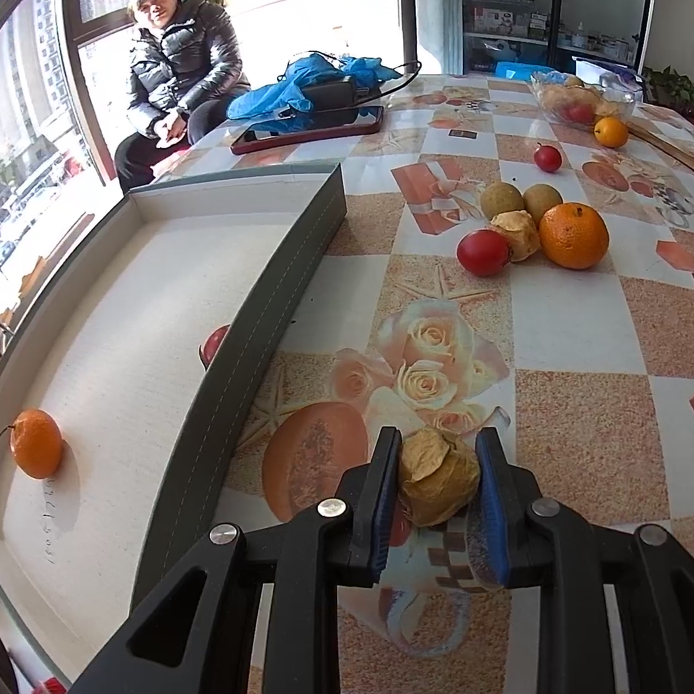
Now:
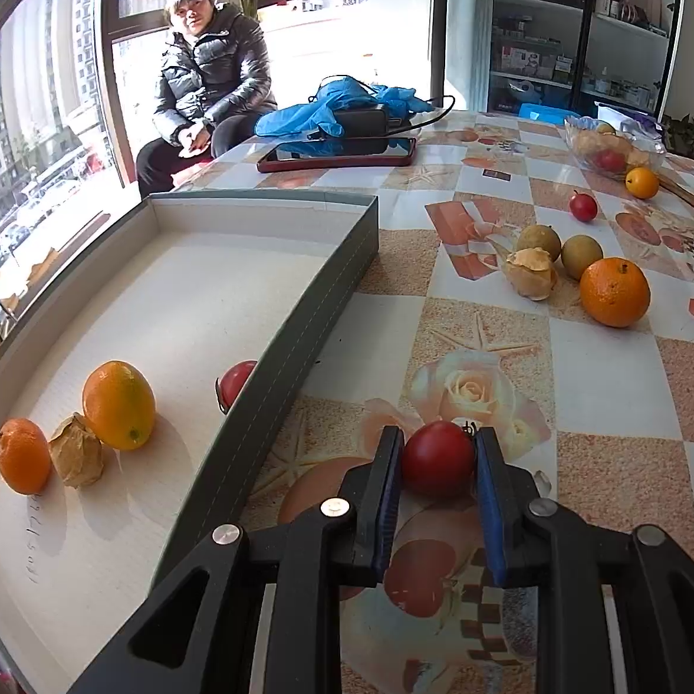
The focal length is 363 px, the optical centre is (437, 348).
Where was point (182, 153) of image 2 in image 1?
[159, 144]
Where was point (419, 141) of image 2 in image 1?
[387, 108]
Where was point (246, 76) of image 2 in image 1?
[216, 62]
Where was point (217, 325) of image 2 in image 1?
[201, 300]
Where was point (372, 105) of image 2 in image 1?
[339, 78]
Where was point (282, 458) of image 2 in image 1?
[263, 410]
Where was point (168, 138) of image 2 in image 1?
[144, 132]
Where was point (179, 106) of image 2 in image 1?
[152, 99]
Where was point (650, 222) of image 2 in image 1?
[618, 170]
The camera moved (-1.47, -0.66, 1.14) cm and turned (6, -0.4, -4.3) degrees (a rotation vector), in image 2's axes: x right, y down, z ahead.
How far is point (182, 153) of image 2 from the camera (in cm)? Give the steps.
Same point in image 1: (159, 144)
Lens distortion: too large to triangulate
Depth by eye ~ 90.0 cm
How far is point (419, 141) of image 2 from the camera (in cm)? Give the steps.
Same point in image 1: (387, 108)
Lens distortion: too large to triangulate
Depth by eye ~ 36.4 cm
